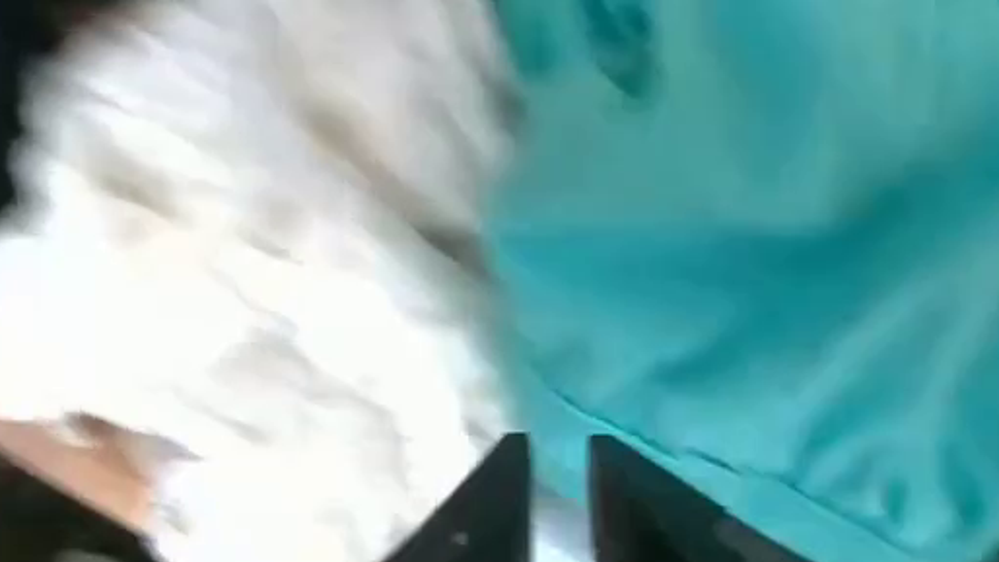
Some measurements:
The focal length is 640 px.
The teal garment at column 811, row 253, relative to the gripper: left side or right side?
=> right
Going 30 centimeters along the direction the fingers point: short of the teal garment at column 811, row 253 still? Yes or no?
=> No
